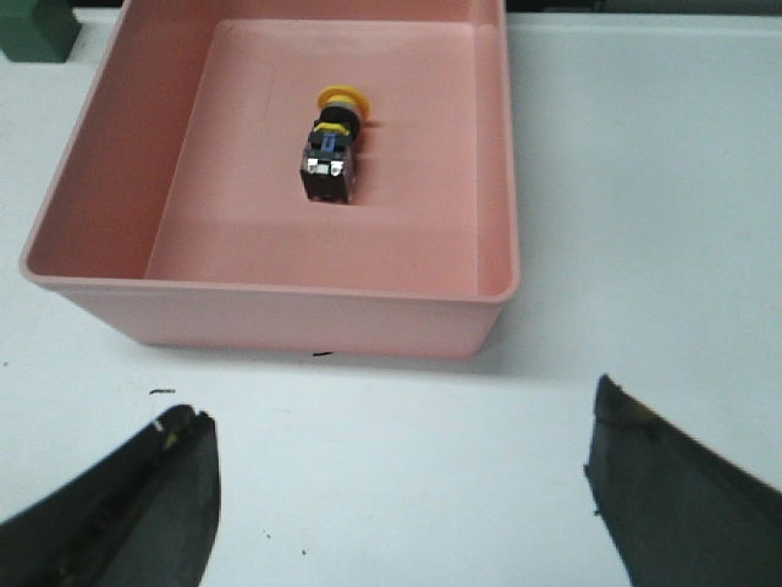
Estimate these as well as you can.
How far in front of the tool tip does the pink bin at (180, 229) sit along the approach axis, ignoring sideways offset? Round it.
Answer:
Roughly 30cm ahead of the tips.
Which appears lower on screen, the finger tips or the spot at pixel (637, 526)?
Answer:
In the image, the spot at pixel (637, 526) appears lower than the finger tips.
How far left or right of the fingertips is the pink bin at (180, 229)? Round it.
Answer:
Estimate: 15cm left.
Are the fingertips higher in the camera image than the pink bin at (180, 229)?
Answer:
No.
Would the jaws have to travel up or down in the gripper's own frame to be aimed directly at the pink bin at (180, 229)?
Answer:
Move down.
